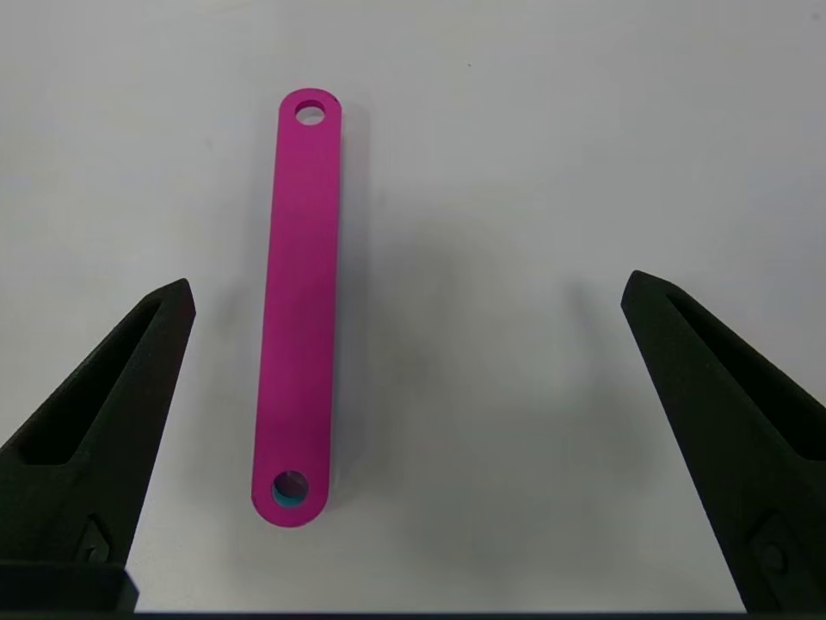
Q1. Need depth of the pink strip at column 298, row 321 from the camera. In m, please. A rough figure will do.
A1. 0.16 m.

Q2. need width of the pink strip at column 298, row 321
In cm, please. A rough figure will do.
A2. 2 cm.

